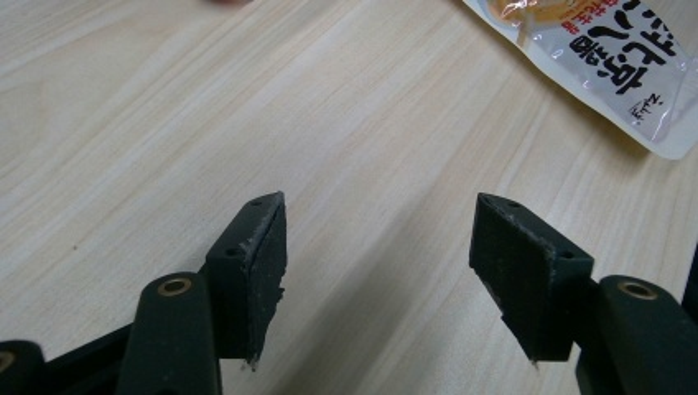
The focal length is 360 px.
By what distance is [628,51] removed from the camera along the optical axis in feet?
0.55

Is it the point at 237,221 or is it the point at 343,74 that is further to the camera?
the point at 343,74

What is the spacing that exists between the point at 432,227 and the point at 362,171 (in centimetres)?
3.5

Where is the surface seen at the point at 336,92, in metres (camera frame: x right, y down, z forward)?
(-0.006, -0.047, 0.159)

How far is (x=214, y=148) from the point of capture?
14.1 cm

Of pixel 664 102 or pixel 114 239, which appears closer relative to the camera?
pixel 114 239

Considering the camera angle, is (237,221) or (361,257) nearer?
(237,221)

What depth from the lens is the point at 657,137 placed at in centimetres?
15.4

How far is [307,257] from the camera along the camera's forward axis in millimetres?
130

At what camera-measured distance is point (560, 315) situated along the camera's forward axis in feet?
0.23

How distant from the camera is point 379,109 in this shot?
0.521ft

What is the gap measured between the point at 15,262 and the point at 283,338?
91 mm

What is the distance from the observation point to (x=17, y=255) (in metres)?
0.12

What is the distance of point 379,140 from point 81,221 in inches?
4.53

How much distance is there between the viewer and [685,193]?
0.16 m

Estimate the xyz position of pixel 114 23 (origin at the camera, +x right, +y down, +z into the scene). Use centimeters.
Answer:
(-10.4, -7.7, 15.7)

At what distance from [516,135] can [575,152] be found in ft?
0.10

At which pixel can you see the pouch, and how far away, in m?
[609,66], 0.167 m
